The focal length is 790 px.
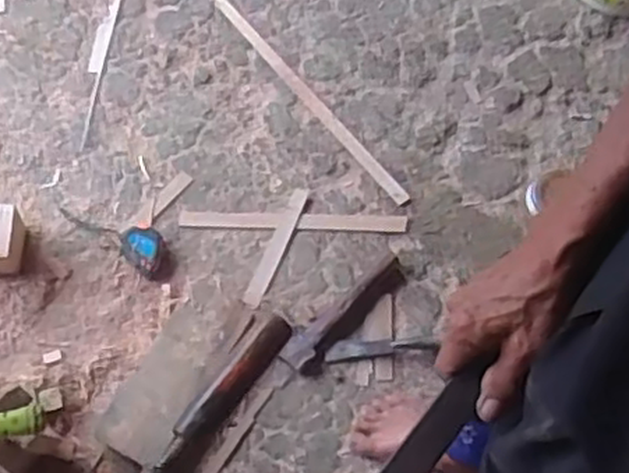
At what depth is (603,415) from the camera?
15.27 inches

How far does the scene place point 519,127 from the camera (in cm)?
152.6

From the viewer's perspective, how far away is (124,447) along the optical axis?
1.225 m

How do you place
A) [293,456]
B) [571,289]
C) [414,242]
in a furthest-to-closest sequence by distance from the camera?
[414,242], [293,456], [571,289]

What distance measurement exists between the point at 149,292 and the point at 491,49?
0.815 metres

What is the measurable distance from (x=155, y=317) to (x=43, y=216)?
0.905 ft

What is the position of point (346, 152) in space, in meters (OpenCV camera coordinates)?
(0.059, -0.156, 1.478)

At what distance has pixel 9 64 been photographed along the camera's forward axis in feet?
4.829

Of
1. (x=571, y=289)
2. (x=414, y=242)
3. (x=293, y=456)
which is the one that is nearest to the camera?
(x=571, y=289)

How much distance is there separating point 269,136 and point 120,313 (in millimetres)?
429

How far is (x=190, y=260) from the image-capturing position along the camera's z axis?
1390 millimetres

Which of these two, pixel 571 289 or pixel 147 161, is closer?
pixel 571 289

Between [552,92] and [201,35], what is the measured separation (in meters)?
0.691

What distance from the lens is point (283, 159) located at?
1.467 metres

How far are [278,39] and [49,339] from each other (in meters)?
0.714

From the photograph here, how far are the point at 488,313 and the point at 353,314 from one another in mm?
801

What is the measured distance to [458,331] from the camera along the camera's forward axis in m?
0.567

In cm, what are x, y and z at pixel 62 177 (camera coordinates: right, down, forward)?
(-45.8, -10.6, 141.3)

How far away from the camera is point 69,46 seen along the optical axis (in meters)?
1.493

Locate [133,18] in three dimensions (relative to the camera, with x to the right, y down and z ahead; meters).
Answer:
(-0.354, -0.423, 1.526)

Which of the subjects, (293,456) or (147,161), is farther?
(147,161)

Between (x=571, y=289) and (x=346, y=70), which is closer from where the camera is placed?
(x=571, y=289)

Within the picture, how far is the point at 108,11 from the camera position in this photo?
1.535m
